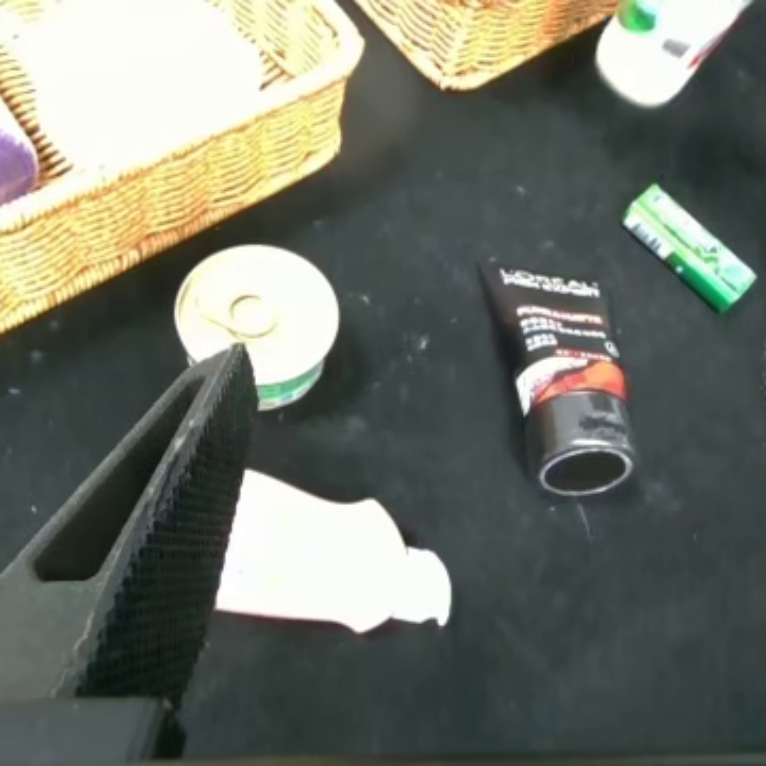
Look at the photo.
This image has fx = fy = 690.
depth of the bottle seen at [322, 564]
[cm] 25.8 centimetres.
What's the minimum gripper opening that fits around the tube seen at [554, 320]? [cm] 4.9 centimetres.
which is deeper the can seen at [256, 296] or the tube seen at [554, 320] The tube.
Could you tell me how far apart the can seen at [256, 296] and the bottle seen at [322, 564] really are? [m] 0.114 metres.
